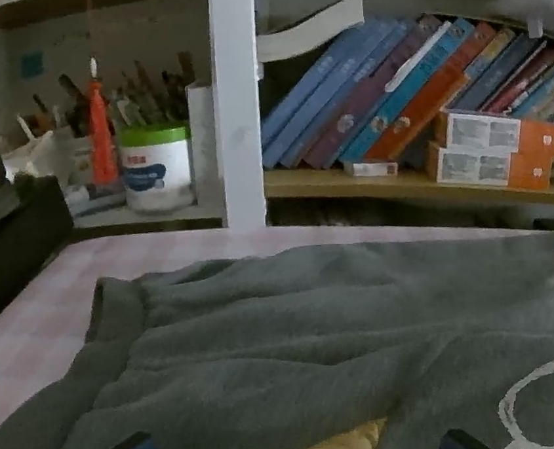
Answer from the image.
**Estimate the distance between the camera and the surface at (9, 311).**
approximately 36.0 centimetres

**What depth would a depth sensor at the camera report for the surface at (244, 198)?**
approximately 50.0 centimetres

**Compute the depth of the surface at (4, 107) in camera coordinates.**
approximately 69.6 centimetres

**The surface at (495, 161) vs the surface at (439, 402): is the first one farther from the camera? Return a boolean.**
true

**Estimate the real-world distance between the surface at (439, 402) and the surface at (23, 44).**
approximately 83.0 centimetres

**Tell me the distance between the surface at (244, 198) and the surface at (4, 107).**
approximately 48.7 centimetres

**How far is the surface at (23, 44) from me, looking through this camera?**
approximately 72.1 centimetres

